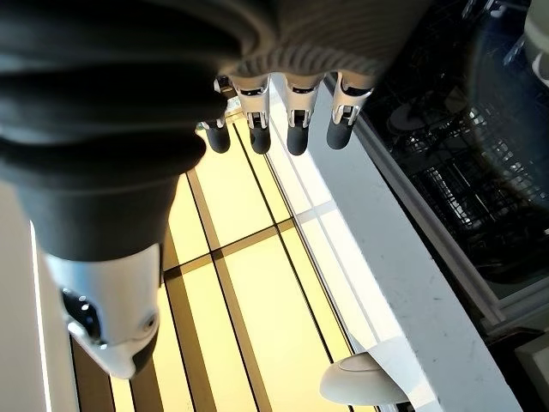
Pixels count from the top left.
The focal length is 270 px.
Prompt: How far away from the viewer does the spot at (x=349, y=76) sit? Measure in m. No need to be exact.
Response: 0.10 m.

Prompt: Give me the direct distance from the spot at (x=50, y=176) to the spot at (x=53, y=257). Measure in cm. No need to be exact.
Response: 3 cm.

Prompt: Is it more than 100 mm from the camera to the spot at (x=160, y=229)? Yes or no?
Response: No.

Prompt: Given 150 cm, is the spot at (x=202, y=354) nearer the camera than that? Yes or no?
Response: Yes.

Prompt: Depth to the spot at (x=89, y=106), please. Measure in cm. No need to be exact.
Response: 5 cm.

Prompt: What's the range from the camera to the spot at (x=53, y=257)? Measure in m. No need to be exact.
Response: 0.07 m.

